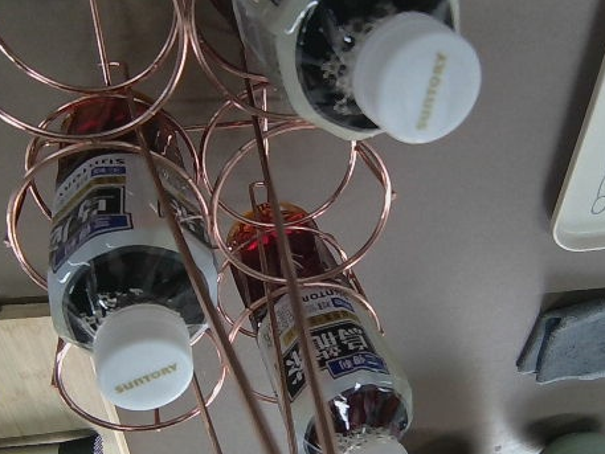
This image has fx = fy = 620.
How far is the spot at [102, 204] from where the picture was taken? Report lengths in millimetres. 255 millimetres.
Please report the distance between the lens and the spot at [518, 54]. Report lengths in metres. 0.39 metres.
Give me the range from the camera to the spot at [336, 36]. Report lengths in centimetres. 19 centimetres.
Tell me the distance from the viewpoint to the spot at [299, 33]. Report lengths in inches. 8 inches.
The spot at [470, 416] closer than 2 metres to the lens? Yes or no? Yes.
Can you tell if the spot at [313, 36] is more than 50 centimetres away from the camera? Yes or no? No.
